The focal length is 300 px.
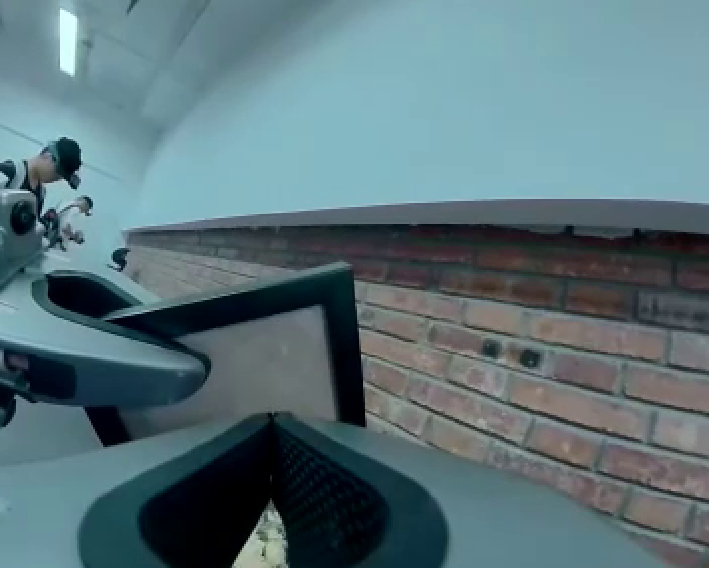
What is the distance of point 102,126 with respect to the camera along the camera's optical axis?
112.63 inches

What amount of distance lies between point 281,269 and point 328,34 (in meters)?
1.043

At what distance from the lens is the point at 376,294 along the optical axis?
2.438ft

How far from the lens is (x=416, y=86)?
0.672m

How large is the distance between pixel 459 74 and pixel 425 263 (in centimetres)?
44.0

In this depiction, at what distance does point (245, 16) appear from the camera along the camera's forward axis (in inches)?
66.58

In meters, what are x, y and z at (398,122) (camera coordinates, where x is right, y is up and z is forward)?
(0.119, 0.387, 0.678)

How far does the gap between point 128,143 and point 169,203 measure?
8.867 feet

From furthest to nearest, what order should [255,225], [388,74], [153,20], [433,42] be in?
[153,20] → [255,225] → [388,74] → [433,42]

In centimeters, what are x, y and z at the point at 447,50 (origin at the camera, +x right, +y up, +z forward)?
(26.2, 56.9, 63.5)

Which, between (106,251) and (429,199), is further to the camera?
(106,251)

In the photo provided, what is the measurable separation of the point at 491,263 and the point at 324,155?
0.531m

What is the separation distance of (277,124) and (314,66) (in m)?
0.292

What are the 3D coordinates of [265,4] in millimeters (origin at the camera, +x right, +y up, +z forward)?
(-528, 2032, 1584)

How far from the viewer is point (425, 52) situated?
0.680m

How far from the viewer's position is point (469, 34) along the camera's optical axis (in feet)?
1.981

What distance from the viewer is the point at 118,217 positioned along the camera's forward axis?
3.124 meters

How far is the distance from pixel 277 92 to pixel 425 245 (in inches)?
41.74

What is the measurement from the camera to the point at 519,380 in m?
0.508

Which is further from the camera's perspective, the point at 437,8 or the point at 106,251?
the point at 106,251

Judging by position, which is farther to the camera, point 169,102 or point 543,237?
point 169,102

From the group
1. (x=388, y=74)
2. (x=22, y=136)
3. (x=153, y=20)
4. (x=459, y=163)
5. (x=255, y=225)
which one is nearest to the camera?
(x=459, y=163)

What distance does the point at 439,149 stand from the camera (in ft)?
1.913
